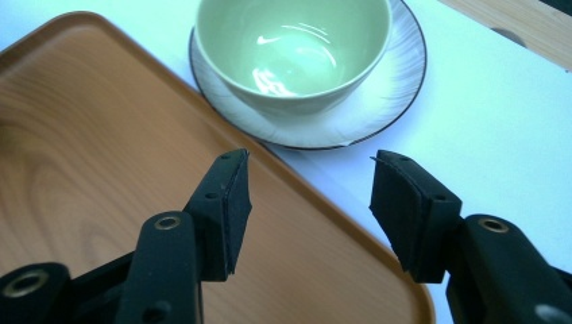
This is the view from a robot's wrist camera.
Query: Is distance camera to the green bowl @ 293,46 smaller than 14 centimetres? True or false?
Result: False
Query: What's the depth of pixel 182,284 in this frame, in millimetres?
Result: 51 millimetres or so.
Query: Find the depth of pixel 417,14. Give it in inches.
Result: Pixel 417,14 sits about 10.9 inches away.
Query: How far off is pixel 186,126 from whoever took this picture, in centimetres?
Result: Looks like 23.0 centimetres.
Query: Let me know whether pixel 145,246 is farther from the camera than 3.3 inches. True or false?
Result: False
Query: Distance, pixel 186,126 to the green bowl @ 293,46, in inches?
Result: approx 4.4 inches
